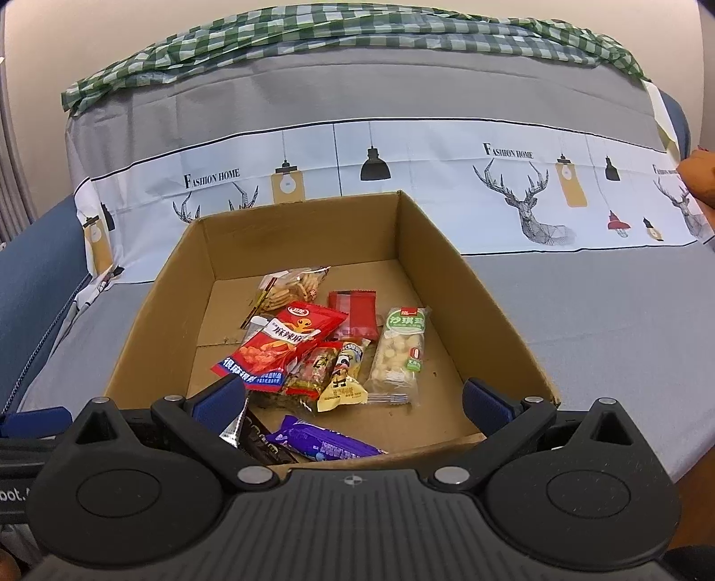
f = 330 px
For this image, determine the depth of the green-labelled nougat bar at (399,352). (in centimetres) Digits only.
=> 29.2
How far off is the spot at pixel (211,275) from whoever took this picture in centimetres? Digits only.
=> 43.9
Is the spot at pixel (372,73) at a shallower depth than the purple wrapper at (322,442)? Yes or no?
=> no
